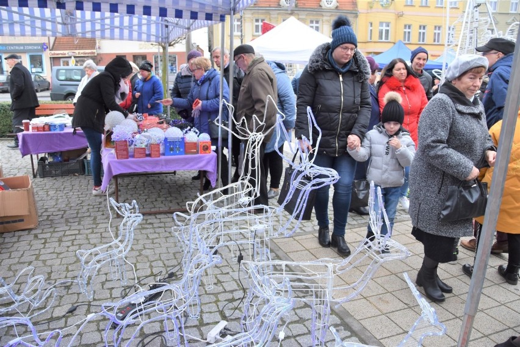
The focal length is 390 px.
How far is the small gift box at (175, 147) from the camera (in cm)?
449.6
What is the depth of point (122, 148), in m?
4.32
